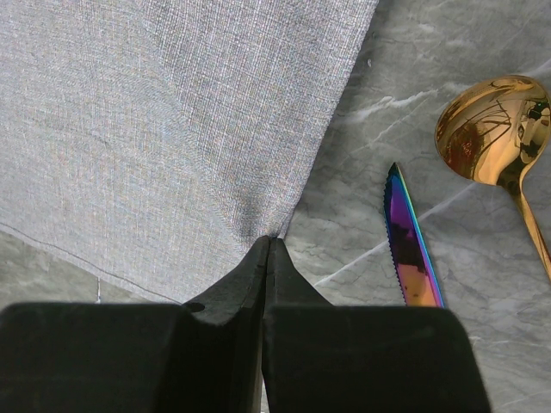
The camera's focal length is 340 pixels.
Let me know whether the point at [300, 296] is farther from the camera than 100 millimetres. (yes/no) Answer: No.
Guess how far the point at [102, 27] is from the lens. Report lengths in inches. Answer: 6.6
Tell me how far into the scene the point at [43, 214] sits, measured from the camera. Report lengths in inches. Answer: 9.9
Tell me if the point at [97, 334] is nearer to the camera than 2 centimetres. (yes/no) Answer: No.
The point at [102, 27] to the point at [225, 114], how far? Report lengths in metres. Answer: 0.076
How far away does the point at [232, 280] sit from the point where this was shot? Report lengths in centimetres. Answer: 9.7
